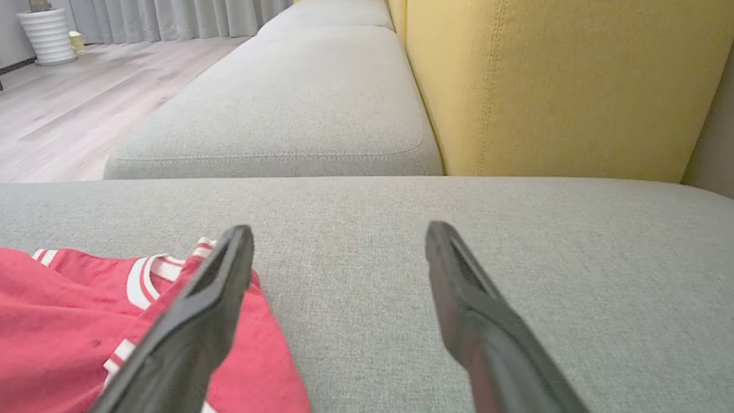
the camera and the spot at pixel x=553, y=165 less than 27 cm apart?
Nope
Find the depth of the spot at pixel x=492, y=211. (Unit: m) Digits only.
0.419
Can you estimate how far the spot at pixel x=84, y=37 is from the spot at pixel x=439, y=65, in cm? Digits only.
410.9
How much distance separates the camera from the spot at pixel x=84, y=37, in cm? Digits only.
363.1
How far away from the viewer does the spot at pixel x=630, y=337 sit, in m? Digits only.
0.284
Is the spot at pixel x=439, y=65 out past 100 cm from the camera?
Nope
